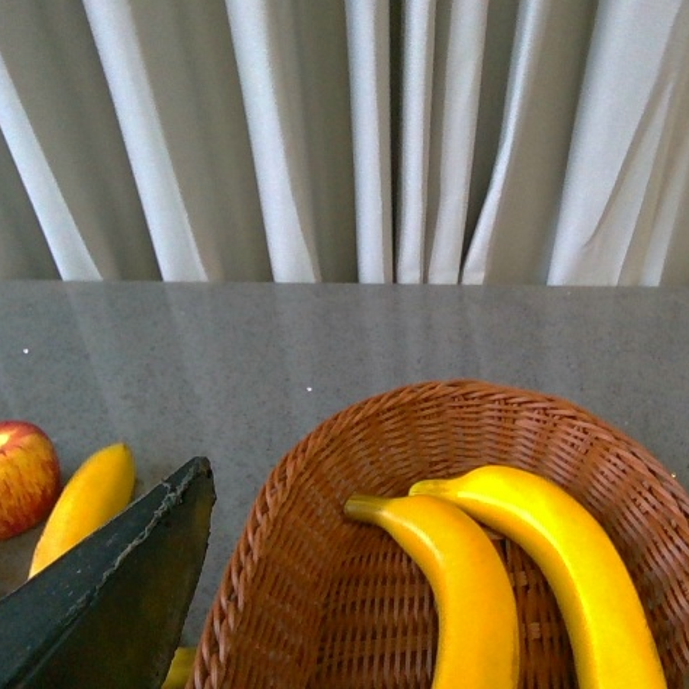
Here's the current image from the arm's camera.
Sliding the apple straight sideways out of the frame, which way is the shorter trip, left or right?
left

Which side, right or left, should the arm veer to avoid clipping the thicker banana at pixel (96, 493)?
right

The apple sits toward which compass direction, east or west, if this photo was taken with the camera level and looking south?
east

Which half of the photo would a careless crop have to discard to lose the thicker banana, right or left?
left

